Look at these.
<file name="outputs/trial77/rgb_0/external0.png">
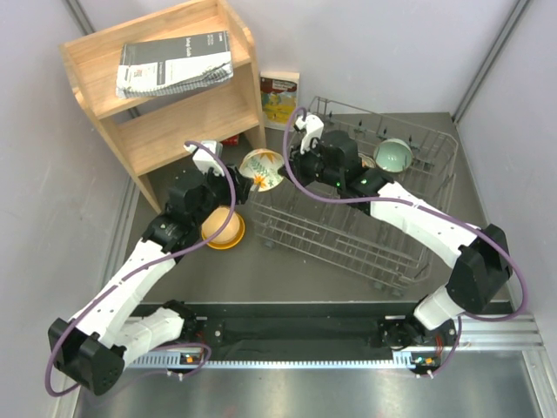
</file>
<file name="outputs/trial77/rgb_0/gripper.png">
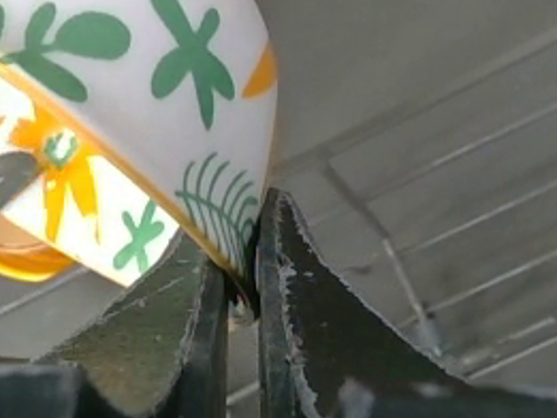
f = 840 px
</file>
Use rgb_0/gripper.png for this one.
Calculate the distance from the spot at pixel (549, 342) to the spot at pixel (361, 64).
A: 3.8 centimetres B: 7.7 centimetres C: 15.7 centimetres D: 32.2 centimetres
C: 15.7 centimetres
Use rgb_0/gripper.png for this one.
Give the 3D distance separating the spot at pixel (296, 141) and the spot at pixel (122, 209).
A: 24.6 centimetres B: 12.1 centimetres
A: 24.6 centimetres
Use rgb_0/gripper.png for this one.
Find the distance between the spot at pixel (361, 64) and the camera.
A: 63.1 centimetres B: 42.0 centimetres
B: 42.0 centimetres
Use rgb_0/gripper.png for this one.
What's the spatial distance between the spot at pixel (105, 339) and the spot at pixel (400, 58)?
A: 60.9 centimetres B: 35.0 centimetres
B: 35.0 centimetres
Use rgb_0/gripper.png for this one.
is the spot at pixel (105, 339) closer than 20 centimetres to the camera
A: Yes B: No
A: Yes
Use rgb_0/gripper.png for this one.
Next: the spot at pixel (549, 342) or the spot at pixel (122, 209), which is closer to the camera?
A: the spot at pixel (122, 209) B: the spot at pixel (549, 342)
A: the spot at pixel (122, 209)
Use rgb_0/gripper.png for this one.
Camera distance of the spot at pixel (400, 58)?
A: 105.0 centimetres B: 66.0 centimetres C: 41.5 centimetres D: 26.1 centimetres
C: 41.5 centimetres
